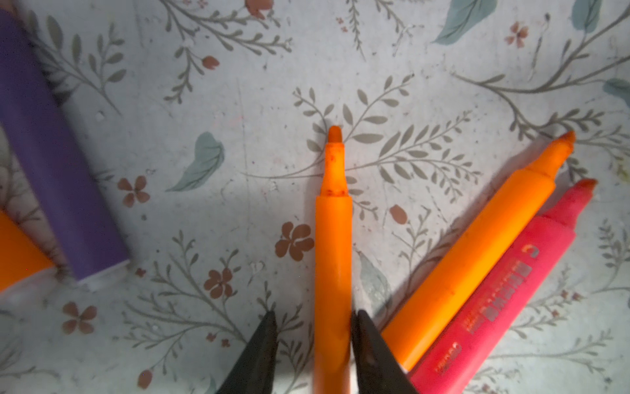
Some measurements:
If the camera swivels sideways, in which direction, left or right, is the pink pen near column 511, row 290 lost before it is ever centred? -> Left.
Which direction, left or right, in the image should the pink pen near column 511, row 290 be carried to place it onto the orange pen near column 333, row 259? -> Left.
